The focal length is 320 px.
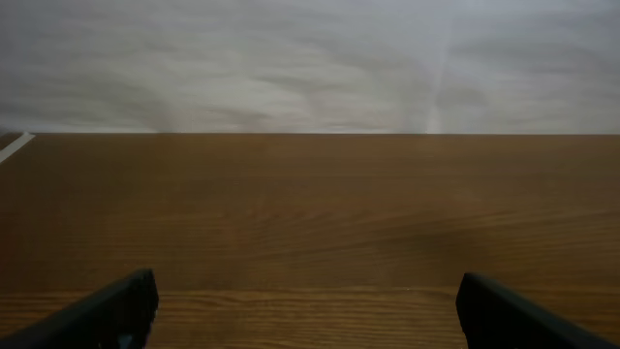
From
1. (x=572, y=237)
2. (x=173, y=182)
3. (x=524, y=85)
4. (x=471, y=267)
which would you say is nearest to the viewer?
(x=471, y=267)

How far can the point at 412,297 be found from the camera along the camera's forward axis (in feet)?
0.989

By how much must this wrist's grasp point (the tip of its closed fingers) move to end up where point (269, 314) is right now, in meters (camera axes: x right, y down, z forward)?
(-0.030, 0.091, 0.188)

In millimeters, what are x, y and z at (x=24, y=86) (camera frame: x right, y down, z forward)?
(-519, -165, 580)

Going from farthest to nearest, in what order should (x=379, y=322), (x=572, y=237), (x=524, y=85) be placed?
(x=524, y=85) → (x=572, y=237) → (x=379, y=322)

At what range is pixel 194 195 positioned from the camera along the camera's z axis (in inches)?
17.56

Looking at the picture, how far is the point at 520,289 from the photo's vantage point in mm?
309

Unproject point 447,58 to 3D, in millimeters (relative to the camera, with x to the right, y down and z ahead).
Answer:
(263, -213, 570)

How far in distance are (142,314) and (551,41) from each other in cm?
73.3

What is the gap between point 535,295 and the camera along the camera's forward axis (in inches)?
11.93

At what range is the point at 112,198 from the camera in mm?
436

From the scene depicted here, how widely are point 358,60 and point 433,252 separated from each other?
370 mm

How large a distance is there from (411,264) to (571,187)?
0.328 m

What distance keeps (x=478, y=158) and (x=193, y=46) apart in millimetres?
541

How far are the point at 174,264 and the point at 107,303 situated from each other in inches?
10.99

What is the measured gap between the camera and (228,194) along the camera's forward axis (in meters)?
0.450

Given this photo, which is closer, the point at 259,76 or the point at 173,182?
the point at 173,182

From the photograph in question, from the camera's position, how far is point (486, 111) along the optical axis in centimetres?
62.4

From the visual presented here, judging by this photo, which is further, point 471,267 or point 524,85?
point 524,85

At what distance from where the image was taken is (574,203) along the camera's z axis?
438 millimetres

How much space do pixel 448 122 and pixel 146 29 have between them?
1.933ft

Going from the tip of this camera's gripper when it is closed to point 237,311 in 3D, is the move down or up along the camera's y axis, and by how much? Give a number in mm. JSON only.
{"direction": "down", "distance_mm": 89}

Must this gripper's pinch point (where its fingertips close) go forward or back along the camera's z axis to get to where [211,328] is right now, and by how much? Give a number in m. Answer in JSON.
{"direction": "forward", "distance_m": 0.175}

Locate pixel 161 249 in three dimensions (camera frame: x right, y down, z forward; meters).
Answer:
(-0.160, 0.084, 0.353)

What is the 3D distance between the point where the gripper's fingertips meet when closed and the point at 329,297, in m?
0.221

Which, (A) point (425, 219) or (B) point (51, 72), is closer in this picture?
(A) point (425, 219)

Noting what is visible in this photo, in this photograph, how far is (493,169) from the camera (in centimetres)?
52.0
